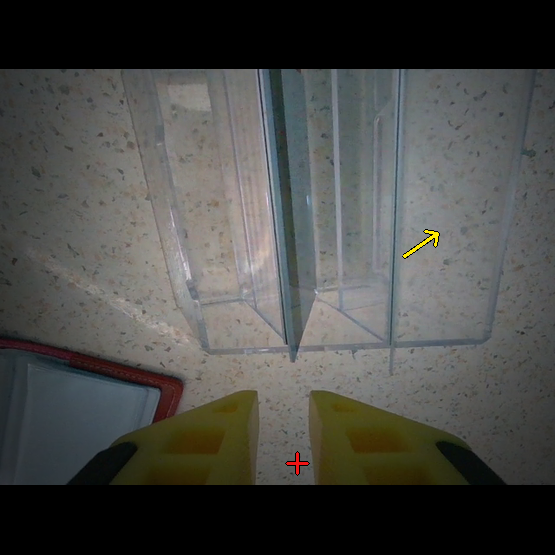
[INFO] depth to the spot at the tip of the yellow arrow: 0.166 meters
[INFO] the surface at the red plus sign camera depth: 0.219 meters
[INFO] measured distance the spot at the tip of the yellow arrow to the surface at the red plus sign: 0.166 meters
